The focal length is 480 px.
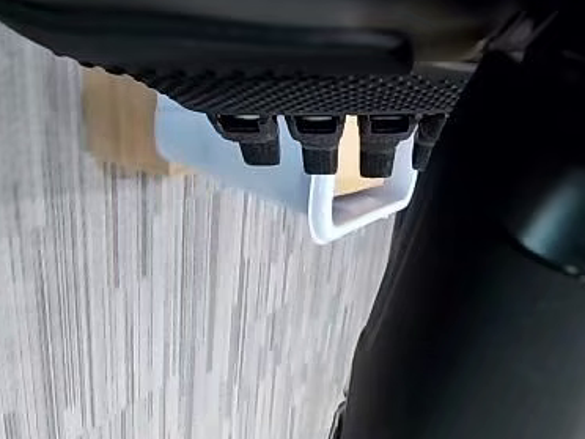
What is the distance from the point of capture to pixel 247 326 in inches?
55.24

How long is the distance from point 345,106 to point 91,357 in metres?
0.961

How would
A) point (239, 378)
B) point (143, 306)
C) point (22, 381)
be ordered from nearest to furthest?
point (22, 381) → point (143, 306) → point (239, 378)

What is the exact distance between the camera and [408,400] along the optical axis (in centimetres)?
6.7

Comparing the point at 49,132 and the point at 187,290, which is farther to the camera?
the point at 187,290

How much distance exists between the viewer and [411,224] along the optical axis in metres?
0.068

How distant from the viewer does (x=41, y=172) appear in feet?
2.501

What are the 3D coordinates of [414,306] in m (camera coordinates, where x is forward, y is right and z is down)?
(0.064, 0.017, 0.012)

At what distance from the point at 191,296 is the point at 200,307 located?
0.182 feet

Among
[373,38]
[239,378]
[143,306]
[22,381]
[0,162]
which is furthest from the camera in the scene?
[239,378]

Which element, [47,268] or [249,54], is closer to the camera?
[249,54]

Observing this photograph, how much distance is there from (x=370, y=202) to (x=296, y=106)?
62.0cm

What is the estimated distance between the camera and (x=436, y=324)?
6.1 cm

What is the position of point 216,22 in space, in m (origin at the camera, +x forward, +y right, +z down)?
(0.059, -0.009, -0.024)

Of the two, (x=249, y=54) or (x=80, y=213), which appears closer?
(x=249, y=54)

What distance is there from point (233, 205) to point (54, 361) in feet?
1.628

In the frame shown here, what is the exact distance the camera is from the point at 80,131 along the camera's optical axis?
79.1 cm

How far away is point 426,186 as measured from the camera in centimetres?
6.4

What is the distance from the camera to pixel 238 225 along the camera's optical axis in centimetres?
124.0

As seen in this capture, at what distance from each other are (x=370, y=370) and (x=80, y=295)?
89.7cm

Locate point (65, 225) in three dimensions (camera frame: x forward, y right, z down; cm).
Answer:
(82.1, -36.2, 0.9)

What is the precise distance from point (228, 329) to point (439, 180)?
131.0cm

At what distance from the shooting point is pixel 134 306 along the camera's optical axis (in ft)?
3.272
